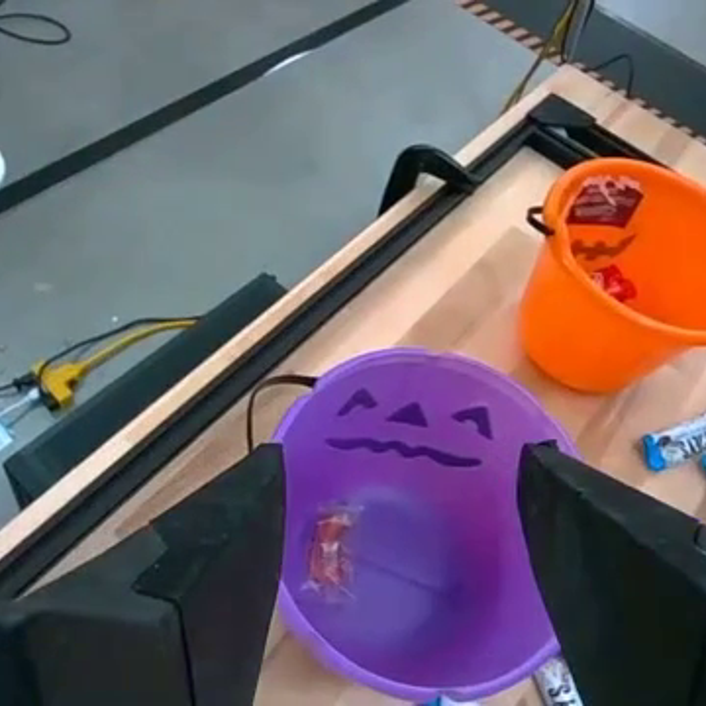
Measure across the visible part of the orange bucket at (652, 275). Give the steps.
Physical size ≈ 16.6 cm
Edge pixels: (646, 163), (646, 373)
Size in pixels = 373 - 163 = 210 px
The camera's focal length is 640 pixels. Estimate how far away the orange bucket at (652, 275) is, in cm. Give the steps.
Depth = focal length · physical size / size in pixels = 640 · 16.6 / 210 = 50.6 cm
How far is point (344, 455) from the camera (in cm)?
42.5
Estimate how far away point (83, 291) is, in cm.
149.2
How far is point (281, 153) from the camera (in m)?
1.846
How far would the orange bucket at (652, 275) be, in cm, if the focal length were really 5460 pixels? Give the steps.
Depth = focal length · physical size / size in pixels = 5460 · 16.6 / 210 = 431.6 cm
